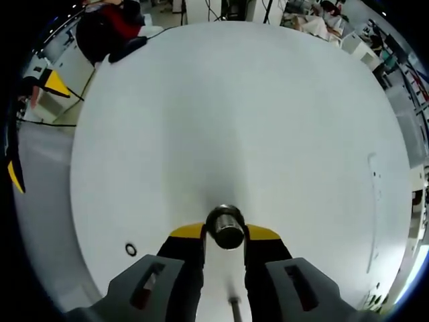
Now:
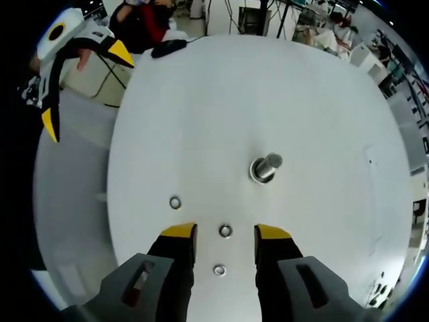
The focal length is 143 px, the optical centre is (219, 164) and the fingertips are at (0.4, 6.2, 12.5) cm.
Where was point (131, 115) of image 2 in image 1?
[91, 127]
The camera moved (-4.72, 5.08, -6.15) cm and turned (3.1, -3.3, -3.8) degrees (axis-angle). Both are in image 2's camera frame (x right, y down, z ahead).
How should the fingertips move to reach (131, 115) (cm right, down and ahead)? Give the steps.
Match in image 1: (91, 127)
Lens distortion: too large to triangulate
Depth by eye ≈ 23.8 cm
Right of the camera ≈ -18.0 cm
Down from the camera ≈ -9.9 cm
From the fingertips = (right, down, depth) - fingertips = (-18.0, -9.9, 23.8) - (0.4, 6.2, 12.5) = (-18.4, -16.1, 11.3) cm
If I closed now, would that point be between the fingertips? no
